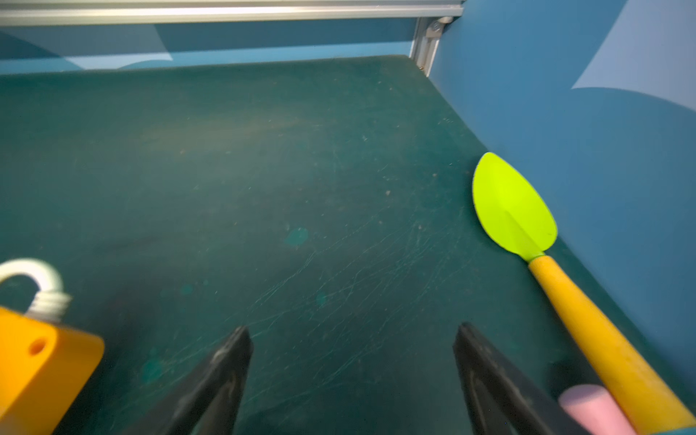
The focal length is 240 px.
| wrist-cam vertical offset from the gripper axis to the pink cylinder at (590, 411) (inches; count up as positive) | -2.8 |
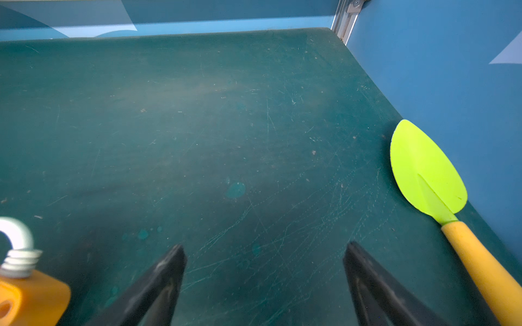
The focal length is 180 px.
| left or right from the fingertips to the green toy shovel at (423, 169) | right |
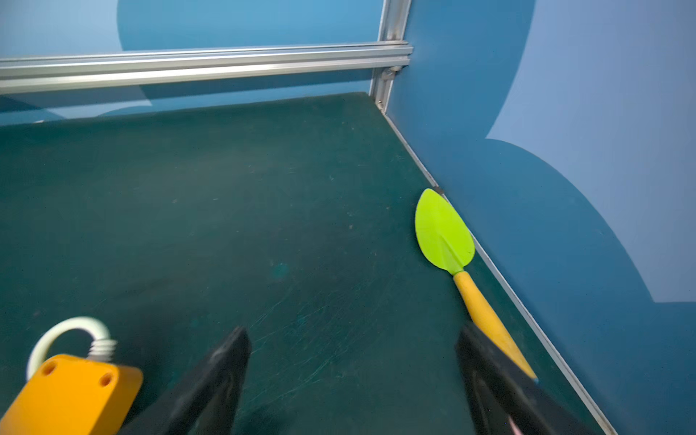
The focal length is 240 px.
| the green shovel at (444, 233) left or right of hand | right |
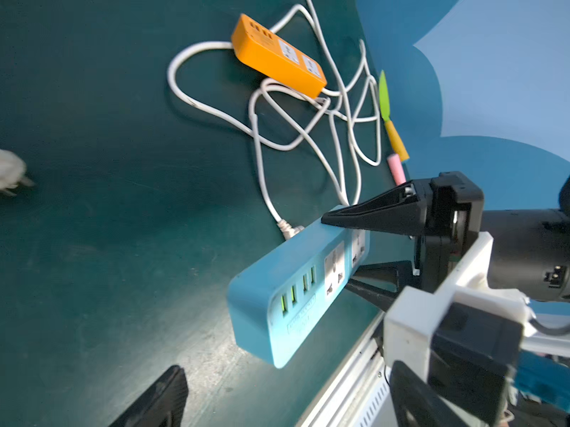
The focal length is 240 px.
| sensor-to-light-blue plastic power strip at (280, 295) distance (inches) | 5.1 |
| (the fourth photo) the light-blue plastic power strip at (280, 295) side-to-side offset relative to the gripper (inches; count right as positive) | -0.1 |
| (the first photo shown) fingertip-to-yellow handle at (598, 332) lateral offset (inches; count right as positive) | +6.4 |
